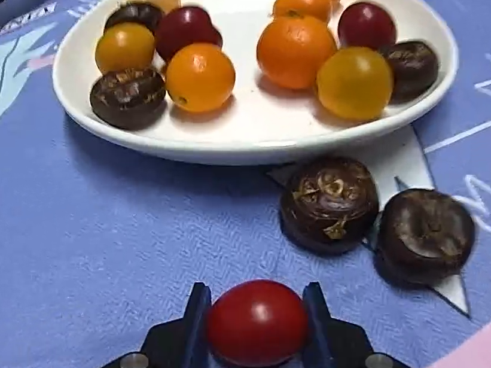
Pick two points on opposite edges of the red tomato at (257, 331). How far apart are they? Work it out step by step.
Physical span ≈ 2.7 cm
Opposite edges: (257, 280), (257, 367)
Span in pixels = 367 - 280 = 87 px
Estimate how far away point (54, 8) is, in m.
0.35
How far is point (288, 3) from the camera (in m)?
0.22
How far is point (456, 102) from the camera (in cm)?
20.0
